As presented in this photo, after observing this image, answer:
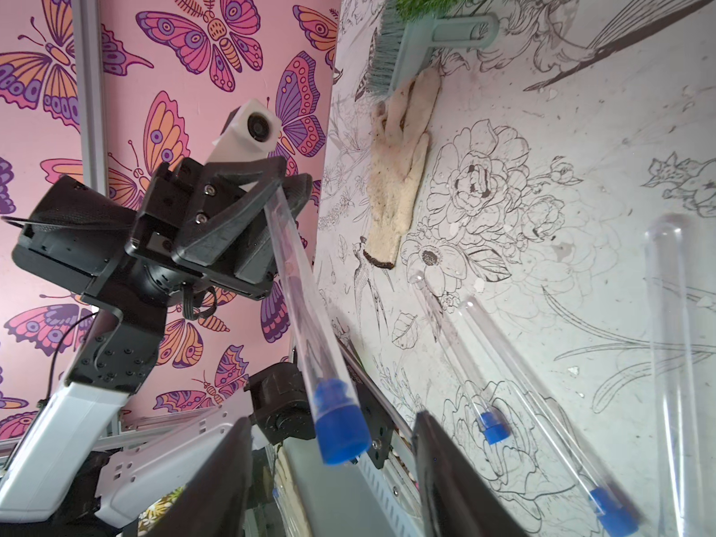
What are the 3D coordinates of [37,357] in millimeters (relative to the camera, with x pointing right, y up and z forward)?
(-604, -156, 521)

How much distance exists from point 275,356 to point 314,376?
28.05 inches

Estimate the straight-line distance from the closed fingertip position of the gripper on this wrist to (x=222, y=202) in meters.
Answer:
0.152

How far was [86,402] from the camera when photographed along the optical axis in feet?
0.818

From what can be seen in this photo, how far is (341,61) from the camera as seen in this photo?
513 millimetres

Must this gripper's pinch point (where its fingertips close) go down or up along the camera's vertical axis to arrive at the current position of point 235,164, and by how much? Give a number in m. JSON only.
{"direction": "up", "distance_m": 0.111}

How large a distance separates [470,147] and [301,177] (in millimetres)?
185

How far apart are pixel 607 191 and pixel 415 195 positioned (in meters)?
0.178

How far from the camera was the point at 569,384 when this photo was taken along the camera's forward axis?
218 mm

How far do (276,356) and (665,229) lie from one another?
0.730 metres

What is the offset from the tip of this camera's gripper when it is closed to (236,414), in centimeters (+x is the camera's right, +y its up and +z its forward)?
(-14.6, -12.2, 27.4)

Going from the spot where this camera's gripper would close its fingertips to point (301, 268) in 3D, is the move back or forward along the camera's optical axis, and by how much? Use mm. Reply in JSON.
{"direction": "forward", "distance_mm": 33}

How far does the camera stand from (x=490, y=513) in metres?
0.064

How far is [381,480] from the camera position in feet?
1.328

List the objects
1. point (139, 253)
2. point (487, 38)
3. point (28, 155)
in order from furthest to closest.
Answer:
point (28, 155) → point (487, 38) → point (139, 253)

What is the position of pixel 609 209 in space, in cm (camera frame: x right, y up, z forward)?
(15.3, 3.4, 19.8)

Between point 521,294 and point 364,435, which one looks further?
point 521,294

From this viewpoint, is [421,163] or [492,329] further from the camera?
[421,163]

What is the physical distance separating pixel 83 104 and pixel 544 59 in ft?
2.014

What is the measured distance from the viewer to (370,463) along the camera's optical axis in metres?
0.425

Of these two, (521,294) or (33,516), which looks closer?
(521,294)

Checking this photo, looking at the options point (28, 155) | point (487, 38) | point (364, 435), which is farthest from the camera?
point (28, 155)

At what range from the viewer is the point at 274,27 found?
555 mm

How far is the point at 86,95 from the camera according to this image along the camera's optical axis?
43.5 cm

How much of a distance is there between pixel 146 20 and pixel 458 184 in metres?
0.568

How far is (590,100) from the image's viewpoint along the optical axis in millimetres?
205

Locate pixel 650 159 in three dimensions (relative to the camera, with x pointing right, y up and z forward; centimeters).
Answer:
(16.2, 5.7, 18.2)
